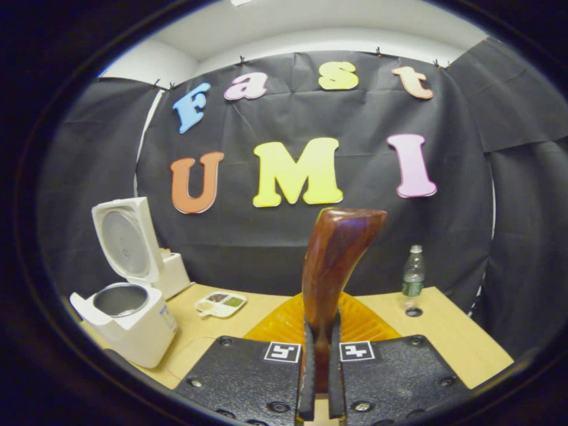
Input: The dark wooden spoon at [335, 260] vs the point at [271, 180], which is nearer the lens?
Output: The dark wooden spoon at [335, 260]
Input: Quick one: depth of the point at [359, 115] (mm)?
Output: 663 mm
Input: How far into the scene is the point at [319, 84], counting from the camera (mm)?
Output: 699 mm
